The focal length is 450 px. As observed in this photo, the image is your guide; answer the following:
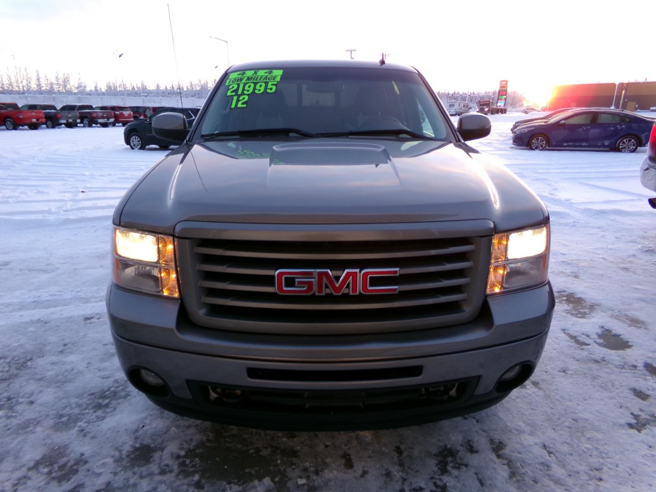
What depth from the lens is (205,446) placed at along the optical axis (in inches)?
83.4

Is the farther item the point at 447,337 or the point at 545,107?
the point at 545,107

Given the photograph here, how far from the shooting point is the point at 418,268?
5.57 feet

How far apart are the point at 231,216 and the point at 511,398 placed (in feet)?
6.06

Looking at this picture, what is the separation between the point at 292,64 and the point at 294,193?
1984mm

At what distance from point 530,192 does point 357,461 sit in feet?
4.77

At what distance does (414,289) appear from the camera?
171 centimetres

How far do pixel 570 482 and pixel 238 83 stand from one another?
3.08 metres

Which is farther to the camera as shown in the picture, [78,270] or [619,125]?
[619,125]

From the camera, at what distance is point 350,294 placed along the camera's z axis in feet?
5.45

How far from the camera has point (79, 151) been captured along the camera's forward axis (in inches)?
573

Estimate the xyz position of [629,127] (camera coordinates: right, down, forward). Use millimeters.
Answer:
(9585, -3769, 14289)

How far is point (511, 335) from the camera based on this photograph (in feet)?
5.70

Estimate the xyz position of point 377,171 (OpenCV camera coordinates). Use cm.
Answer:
(22, -33, 202)

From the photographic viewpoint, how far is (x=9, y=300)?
11.7 ft

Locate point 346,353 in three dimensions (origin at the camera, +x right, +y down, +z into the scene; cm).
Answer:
(7, 39, 162)

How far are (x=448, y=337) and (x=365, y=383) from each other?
0.35m

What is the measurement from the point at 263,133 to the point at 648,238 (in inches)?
190

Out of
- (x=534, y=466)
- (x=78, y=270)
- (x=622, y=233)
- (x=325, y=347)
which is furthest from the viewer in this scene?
(x=622, y=233)

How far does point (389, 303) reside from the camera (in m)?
1.70

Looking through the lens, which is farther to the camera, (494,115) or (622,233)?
(494,115)

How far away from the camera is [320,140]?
2.62 m

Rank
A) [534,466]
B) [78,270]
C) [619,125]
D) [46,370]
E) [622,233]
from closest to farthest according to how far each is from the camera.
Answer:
[534,466] < [46,370] < [78,270] < [622,233] < [619,125]
